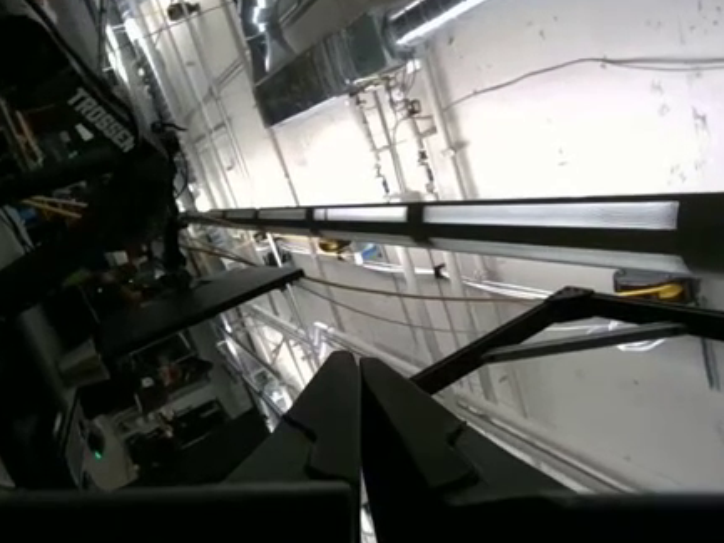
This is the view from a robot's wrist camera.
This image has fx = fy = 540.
what is distance between the spot at pixel (589,40) and the spot at pixel (278,365)
A. 25 ft B. 14 ft C. 7 ft
Answer:
B.
Is it the case that the spot at pixel (445,142) is closer to the camera than the spot at pixel (659,119)?
A. Yes B. No
Answer:
B.
Is the spot at pixel (544,89) less than 20 ft from the camera?
A. Yes B. No
Answer:
A.
From the camera's point of view, which is nearer: the spot at pixel (278,365) or the spot at pixel (530,453)?
A. the spot at pixel (278,365) B. the spot at pixel (530,453)
Answer:
B.
Measure the spot at pixel (544,89) to the spot at pixel (445,142), straight line.
A. 2 ft B. 3 ft
Answer:
A.
